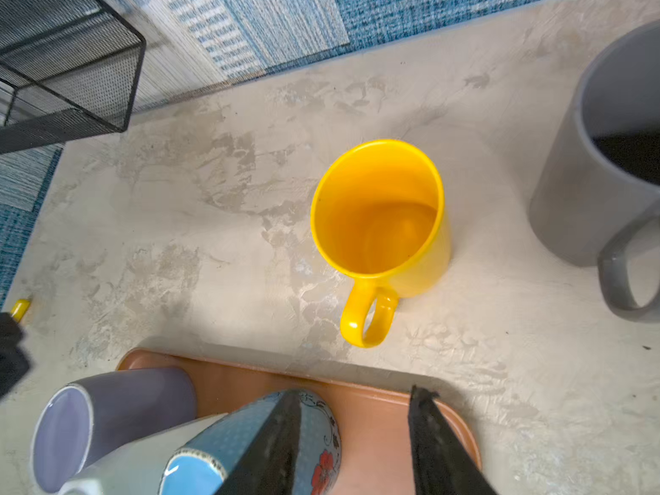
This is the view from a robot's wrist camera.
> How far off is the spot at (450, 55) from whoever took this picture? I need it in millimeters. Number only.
281
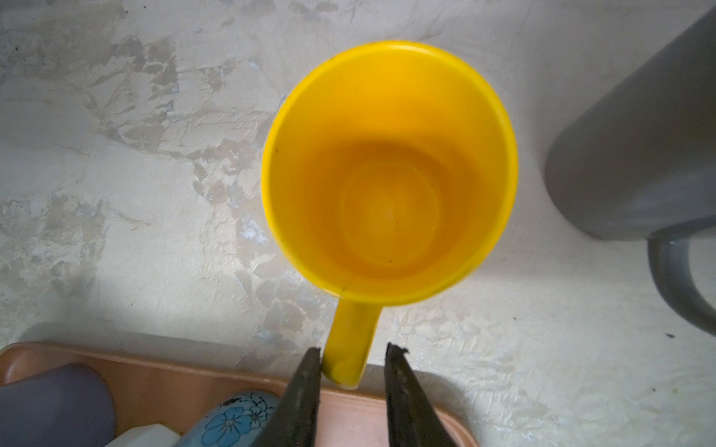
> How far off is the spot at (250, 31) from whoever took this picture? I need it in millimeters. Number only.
216
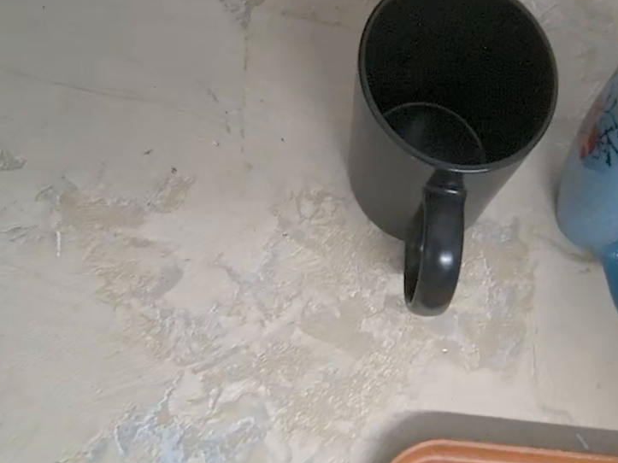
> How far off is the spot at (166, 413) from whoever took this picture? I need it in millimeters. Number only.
282
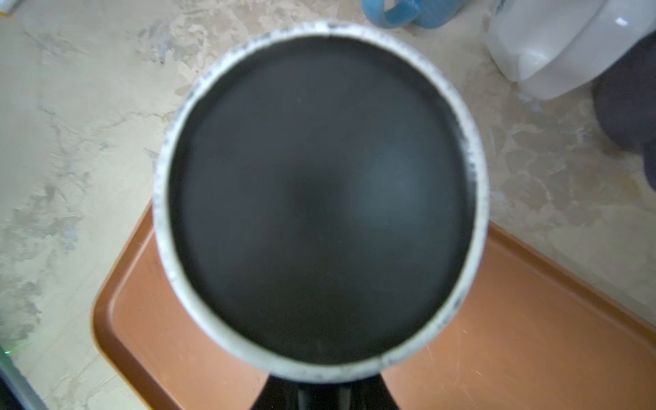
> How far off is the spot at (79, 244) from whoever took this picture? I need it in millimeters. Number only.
236
